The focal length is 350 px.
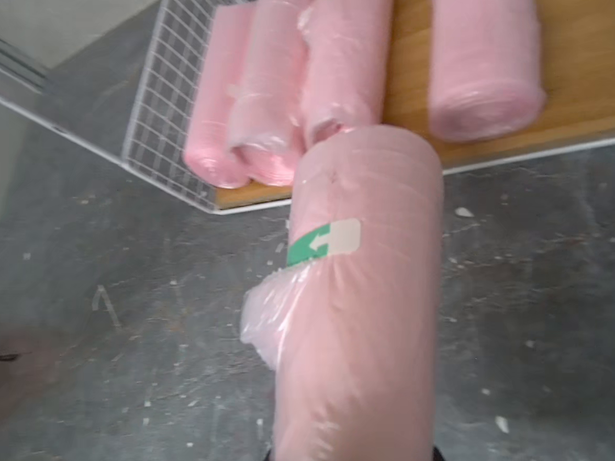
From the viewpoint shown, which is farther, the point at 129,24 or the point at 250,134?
the point at 129,24

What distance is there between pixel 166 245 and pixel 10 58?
2.019 feet

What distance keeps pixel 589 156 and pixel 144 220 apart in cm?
37.8

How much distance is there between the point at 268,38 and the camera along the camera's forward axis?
0.25 metres

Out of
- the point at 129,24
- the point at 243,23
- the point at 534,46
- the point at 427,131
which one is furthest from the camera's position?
the point at 129,24

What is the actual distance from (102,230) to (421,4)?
382 mm

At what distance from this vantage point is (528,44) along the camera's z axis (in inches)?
6.05

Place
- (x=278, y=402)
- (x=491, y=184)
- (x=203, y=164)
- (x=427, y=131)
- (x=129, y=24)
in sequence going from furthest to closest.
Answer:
(x=129, y=24)
(x=203, y=164)
(x=427, y=131)
(x=491, y=184)
(x=278, y=402)

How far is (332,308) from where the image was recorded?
0.255 feet

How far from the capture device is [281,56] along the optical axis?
239mm

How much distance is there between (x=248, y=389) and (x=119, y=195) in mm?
283

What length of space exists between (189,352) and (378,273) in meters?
0.25

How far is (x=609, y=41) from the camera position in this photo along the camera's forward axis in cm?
16.2

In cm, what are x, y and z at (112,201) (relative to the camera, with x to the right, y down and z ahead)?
(-21.3, -2.8, 43.5)

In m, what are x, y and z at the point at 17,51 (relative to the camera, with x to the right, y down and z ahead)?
(-0.502, -0.290, 0.733)

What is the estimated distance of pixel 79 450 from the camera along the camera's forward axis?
331 mm

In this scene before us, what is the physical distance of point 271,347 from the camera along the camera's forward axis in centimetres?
8.6

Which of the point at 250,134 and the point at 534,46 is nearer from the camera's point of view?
the point at 534,46

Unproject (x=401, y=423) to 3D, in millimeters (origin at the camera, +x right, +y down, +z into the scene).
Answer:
(19, 37, 67)

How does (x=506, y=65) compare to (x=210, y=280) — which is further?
(x=210, y=280)

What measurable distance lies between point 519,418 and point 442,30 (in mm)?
184

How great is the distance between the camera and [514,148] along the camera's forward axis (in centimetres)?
17.5

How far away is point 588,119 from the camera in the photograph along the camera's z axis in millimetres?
157
